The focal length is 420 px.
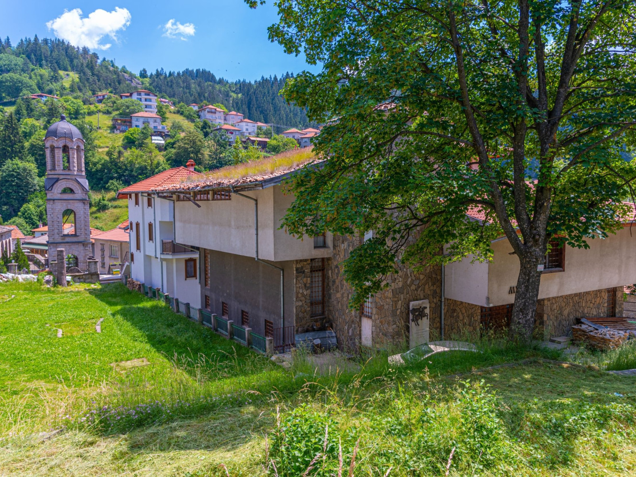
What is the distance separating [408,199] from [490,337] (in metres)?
3.87

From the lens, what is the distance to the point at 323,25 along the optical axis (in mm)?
7683

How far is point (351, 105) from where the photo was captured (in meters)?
7.29

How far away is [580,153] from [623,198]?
2344 millimetres

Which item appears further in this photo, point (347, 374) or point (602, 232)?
point (602, 232)

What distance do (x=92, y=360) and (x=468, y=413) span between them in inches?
504

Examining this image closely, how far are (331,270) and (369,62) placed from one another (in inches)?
325

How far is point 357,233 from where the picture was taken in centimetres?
1337

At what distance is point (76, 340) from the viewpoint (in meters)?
15.7

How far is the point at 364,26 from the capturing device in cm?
807

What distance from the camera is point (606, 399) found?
522cm

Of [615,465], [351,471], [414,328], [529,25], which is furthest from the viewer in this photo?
[414,328]

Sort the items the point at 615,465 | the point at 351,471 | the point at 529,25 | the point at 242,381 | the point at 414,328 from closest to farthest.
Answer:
the point at 351,471 → the point at 615,465 → the point at 242,381 → the point at 529,25 → the point at 414,328

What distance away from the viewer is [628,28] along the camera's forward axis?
791 cm

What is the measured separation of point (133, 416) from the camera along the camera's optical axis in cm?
521

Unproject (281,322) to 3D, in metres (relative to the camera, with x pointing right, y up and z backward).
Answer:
(-1.30, -2.99, -14.88)

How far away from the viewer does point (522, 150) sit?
8.00 m

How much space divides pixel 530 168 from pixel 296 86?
15.7 feet

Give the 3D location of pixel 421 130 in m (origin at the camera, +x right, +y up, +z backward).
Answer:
(2.06, 2.13, -8.21)

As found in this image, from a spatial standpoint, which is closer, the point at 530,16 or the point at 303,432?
the point at 303,432

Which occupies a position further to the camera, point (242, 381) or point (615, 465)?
point (242, 381)

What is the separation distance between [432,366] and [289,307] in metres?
8.16

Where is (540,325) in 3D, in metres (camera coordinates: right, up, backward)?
(7.85, -3.07, -14.64)
